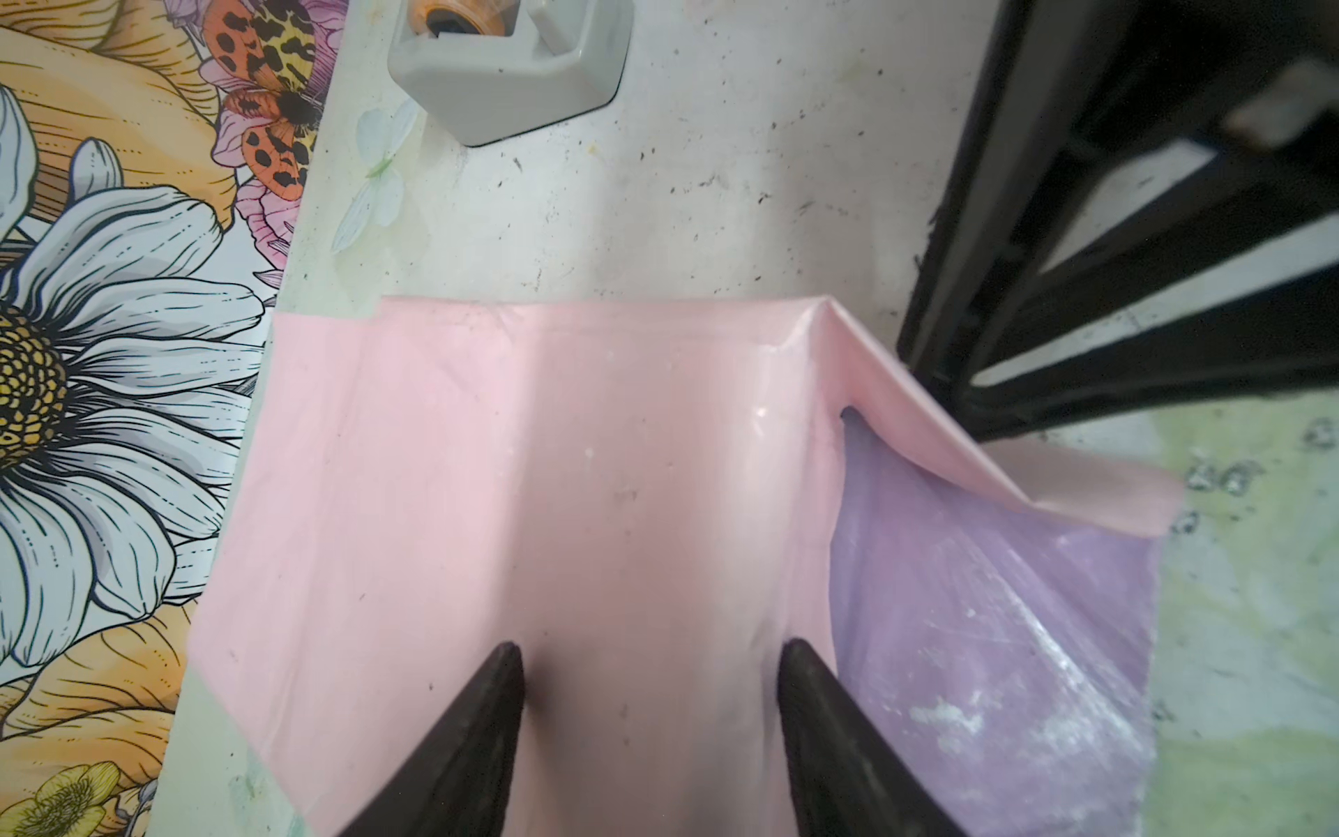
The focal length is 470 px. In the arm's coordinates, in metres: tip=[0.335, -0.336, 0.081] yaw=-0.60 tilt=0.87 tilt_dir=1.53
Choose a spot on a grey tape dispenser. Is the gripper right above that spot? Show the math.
Grey tape dispenser: pixel (506, 65)
Spot straight below the gripper: (649, 674)
Error right in the image ≈ -0.090 m
Error up in the image ≈ 0.216 m
Image right, in the arm's axes = (cos(yaw), sin(yaw)) = (cos(-0.60), sin(-0.60)) = (0.825, -0.565)
Image up, in the arm's axes = (-sin(yaw), cos(yaw)) = (0.565, 0.825)
Move = error right × image right + error up × image up = -0.090 × (0.825, -0.565) + 0.216 × (0.565, 0.825) = (0.048, 0.229) m
Target = tip + move = (0.335, -0.336) + (0.048, 0.229) = (0.383, -0.107) m
Distance to move = √(0.048² + 0.229²) = 0.234 m
Lined up (within 0.02 m)? 0.234 ≥ 0.02, so no
